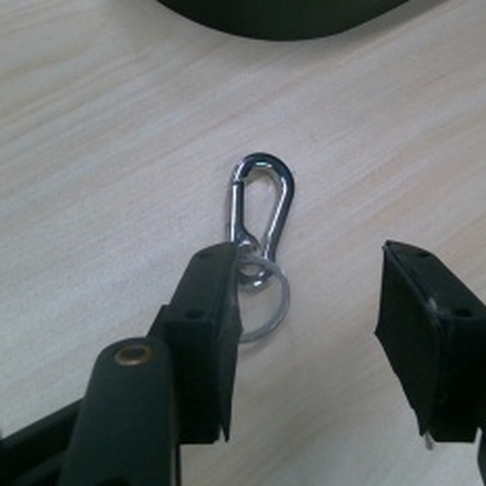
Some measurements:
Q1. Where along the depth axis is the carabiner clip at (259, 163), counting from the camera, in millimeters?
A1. 165 millimeters

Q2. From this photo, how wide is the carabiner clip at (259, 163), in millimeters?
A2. 21 millimeters

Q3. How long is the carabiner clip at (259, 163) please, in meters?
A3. 0.038 meters

